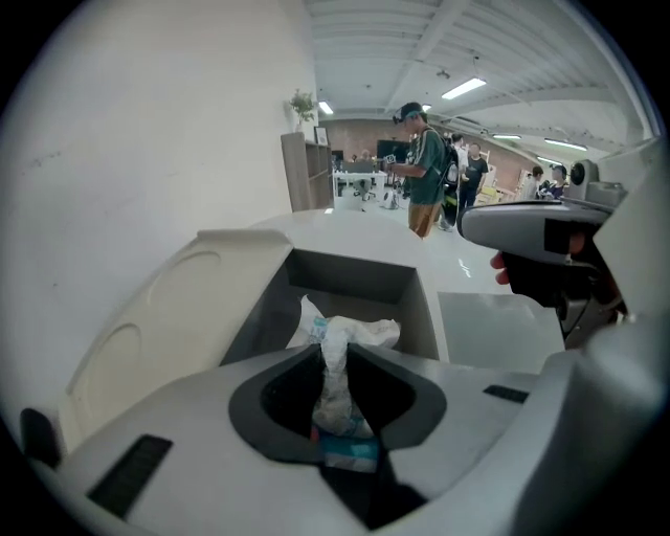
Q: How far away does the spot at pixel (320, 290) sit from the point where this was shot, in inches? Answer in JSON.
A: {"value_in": 7.4}
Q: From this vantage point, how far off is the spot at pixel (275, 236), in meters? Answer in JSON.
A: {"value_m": 0.145}
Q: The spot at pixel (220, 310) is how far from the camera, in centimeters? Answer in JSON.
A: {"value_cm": 9.1}
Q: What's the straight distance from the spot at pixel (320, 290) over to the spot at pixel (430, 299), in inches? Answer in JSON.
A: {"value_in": 4.7}
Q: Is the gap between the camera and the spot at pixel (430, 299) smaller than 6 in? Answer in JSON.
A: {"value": true}
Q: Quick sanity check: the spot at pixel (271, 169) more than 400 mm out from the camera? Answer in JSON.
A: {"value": true}
